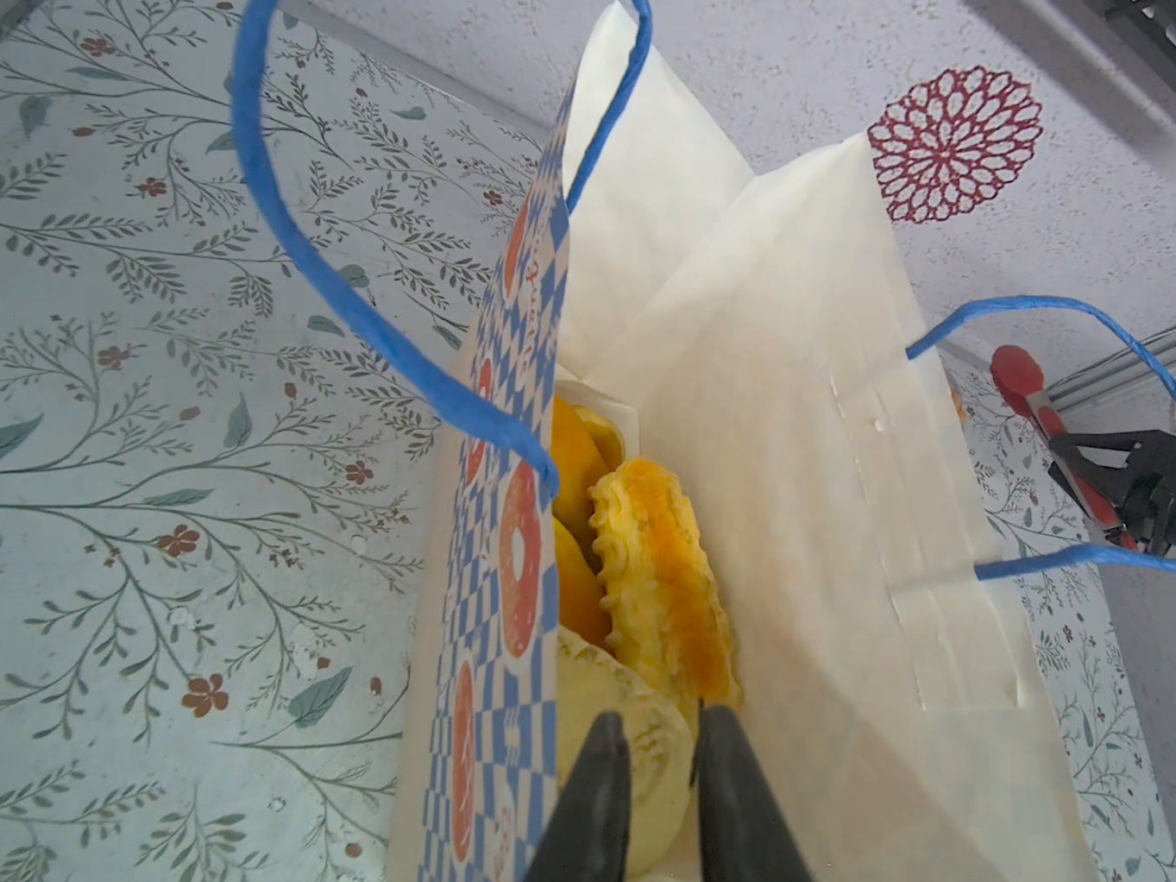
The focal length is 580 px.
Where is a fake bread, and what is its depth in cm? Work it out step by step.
Position in the image: (670, 626)
Edge pixels: (610, 612), (713, 579)
Span in pixels = √((713 - 610)² + (612 - 579)²) = 108 px
Physical span ≈ 5.4 cm
Depth = focal length × physical span / span in pixels = 580 × 5.4 / 108 = 29.0 cm
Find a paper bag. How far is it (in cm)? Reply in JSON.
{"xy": [728, 288], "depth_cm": 30.9}
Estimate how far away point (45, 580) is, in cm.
27.6
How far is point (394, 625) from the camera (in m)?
0.339
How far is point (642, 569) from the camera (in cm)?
29.3
